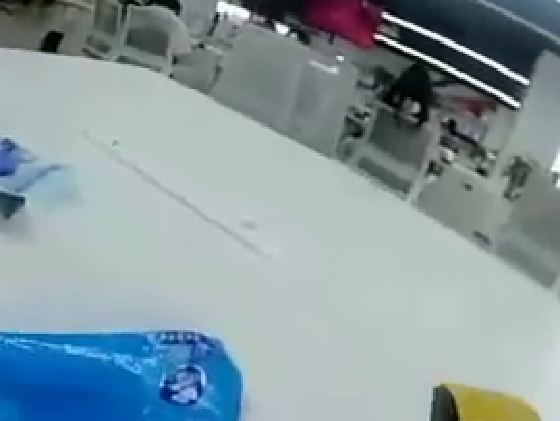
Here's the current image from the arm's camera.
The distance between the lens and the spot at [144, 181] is 0.44 meters.
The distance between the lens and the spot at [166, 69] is 2.87 meters.
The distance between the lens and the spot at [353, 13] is 3.16 meters.
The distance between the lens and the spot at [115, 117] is 0.61 meters.
